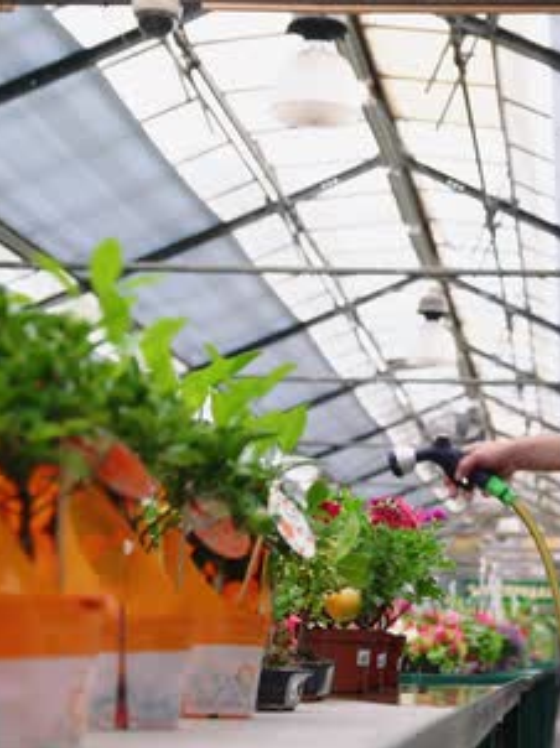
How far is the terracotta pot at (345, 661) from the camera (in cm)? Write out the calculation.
Edge pixels: (300, 641), (394, 641)
True size: about 16.5 cm
Size in the image = 394 - 300 = 94 px
Focal length: about 1540 px
Distance = focal length * true size / size in the image = 1540 * 16.5 / 94 = 270.3 cm
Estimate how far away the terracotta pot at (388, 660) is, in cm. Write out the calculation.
Edge pixels: (388, 632), (382, 698)
True size: about 12.8 cm
Size in the image = sqrt((388 - 382)^2 + (698 - 632)^2) = 66 px
Distance = focal length * true size / size in the image = 1540 * 12.8 / 66 = 298.7 cm
